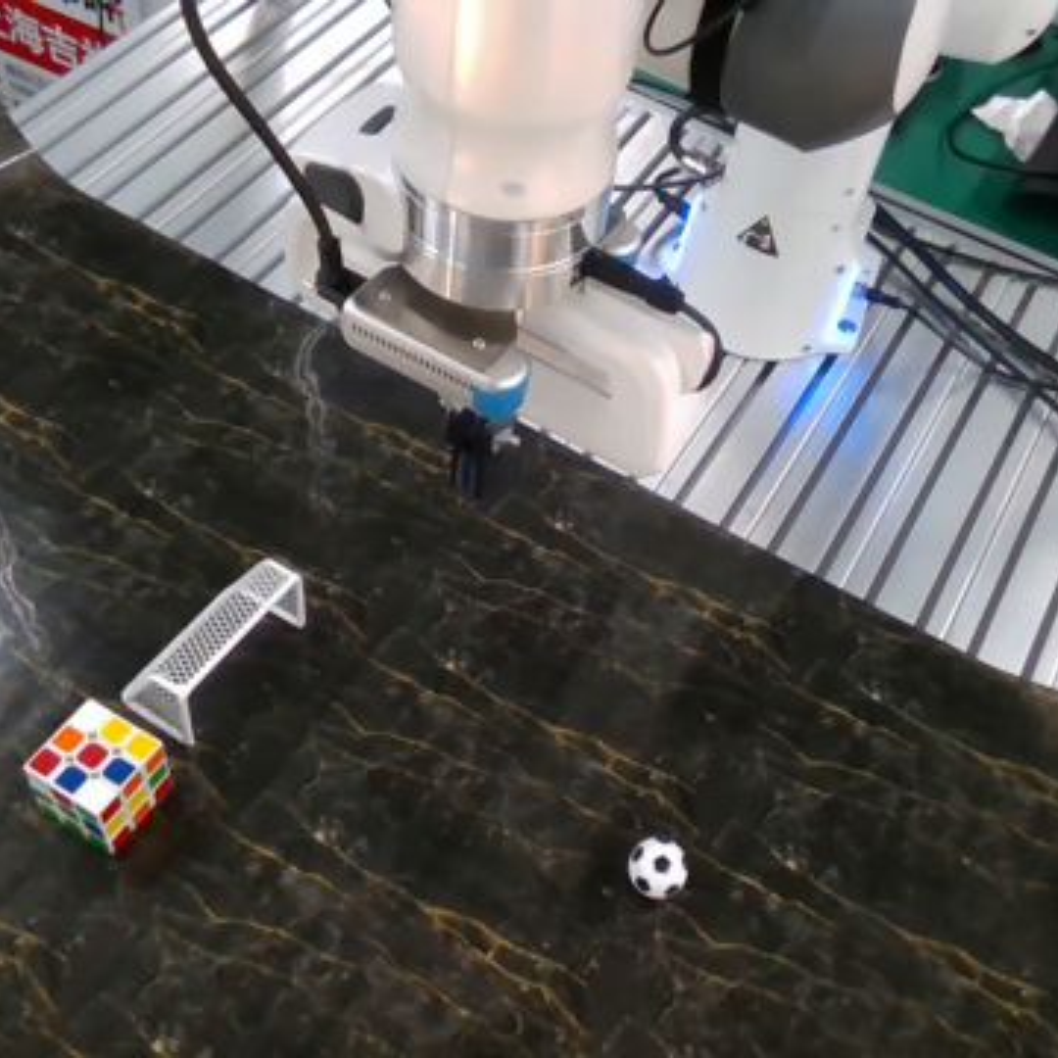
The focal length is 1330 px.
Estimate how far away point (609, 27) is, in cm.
43.7
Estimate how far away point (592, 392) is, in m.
0.560
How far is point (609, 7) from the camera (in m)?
0.431
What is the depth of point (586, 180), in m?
0.490
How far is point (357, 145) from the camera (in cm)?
52.6
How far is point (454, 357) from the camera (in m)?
0.590
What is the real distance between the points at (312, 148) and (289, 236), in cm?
6.2
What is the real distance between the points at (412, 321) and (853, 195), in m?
0.545
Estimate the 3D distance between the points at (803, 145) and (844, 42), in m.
0.053
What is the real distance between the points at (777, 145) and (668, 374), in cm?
51.1
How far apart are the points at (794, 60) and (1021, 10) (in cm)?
45.8
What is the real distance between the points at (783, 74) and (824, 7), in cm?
2.7
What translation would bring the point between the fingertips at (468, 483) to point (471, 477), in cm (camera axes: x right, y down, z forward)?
0.3, -0.2, -2.1
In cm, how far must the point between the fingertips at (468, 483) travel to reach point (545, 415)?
11.2
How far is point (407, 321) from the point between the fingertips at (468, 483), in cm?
11.8
